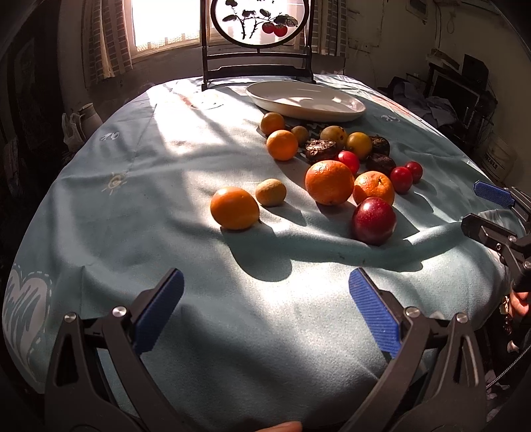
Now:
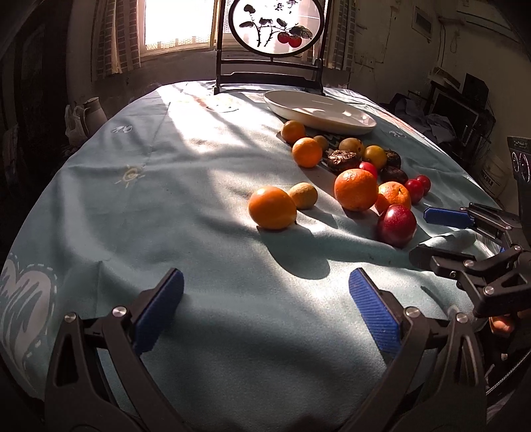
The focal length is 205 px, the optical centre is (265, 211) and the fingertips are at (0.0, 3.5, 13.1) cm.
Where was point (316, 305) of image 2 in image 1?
[265, 310]
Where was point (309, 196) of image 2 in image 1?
[275, 192]
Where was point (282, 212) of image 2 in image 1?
[243, 212]
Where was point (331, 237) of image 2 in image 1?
[294, 236]
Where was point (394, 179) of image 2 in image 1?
[377, 168]
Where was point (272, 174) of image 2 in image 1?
[245, 171]
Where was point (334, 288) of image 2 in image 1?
[290, 292]
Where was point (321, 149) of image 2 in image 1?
[296, 141]
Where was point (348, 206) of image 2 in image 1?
[320, 201]
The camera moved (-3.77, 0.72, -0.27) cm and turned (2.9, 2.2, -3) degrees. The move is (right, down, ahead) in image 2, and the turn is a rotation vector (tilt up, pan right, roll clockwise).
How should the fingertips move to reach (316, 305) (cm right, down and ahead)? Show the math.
Same point in image 1: (265, 310)
Lens distortion: too large to triangulate
Depth by eye ≈ 11.3 cm
Right of the camera ≈ 3.1 cm
Down from the camera ≈ 5.8 cm
From the fingertips = (right, down, depth) - fingertips = (3.1, 5.8, 11.3) - (0.0, 3.5, 13.1) = (3.1, 2.3, -1.8) cm
Between the fingers? maybe
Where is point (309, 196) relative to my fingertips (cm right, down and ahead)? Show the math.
Same point in image 1: (275, 192)
Lens distortion: small
Corrected for the turn = (275, 192) rotated by (-2.9, -2.2, 3) degrees = (268, 203)
Disparity in x = 268 - 309 = -41 px
Pixels from centre = 268 - 265 = 3 px
Depth = (focal length × move right - pixels from centre × move ahead) / disparity = (205 × (-3.77) - 3 × (-0.27)) / (-41) = (-772.85 - (-0.81)) / (-41) = -772.04 / (-41) = 18.8 cm
Right of the camera = (x - centre x) × depth / focal length = (309 - 265) × 18.8 / 205 = 4.0 cm
Down from the camera = (y - centre y) × depth / focal length = (196 - 211) × 18.8 / 205 = -1.4 cm
From the fingertips = (right, down, depth) - fingertips = (4.0, -1.4, 18.8) - (0.0, 3.5, 13.1) = (4.0, -4.9, 5.7) cm
Between the fingers? no
